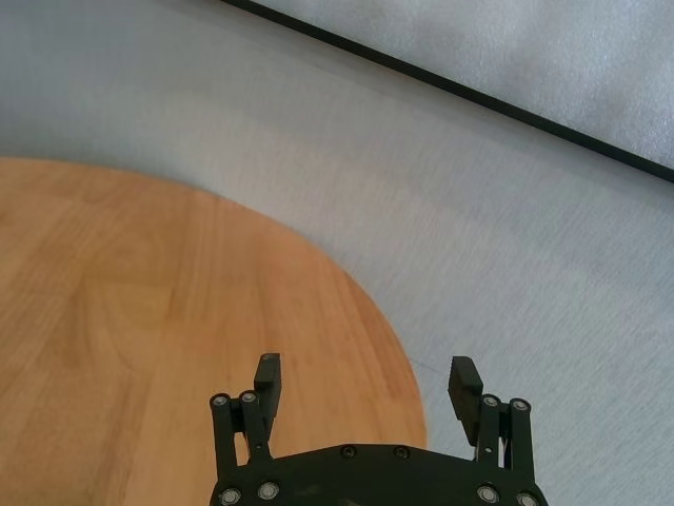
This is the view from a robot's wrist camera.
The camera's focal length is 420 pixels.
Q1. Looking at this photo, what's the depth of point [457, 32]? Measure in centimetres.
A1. 41.9 cm.

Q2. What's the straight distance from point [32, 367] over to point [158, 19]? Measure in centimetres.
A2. 44.7 cm.

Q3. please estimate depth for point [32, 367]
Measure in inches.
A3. 10.9 in.

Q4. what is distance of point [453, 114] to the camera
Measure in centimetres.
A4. 47.2 cm.

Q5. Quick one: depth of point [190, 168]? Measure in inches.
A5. 23.4 in.

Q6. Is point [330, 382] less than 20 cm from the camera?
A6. No.

